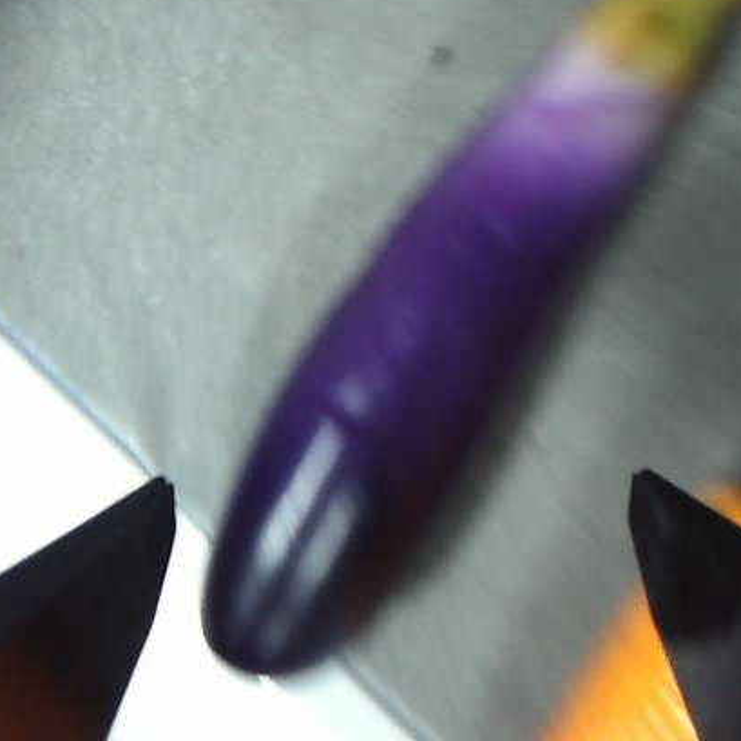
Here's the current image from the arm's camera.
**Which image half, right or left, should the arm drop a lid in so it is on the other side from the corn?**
Left

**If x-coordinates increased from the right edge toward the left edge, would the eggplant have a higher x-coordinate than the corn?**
Yes

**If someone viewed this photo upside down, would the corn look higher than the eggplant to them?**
Yes

